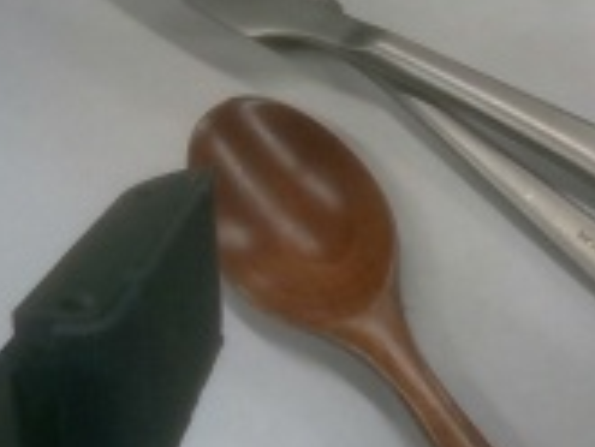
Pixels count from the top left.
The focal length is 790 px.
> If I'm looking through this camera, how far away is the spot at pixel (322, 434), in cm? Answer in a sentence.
Relative to the camera, the spot at pixel (322, 434) sits at a depth of 16.9 cm.
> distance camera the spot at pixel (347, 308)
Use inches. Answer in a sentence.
From the lens, the spot at pixel (347, 308) is about 6.7 in away.
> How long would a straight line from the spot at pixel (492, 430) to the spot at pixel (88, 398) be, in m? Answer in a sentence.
A straight line from the spot at pixel (492, 430) to the spot at pixel (88, 398) would be 0.110 m long.
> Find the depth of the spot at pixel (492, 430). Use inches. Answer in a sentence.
Looking through the camera, the spot at pixel (492, 430) is about 6.3 in away.
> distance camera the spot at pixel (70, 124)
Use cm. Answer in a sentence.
From the lens, the spot at pixel (70, 124) is about 23.3 cm away.
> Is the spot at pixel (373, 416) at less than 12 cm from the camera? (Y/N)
N.
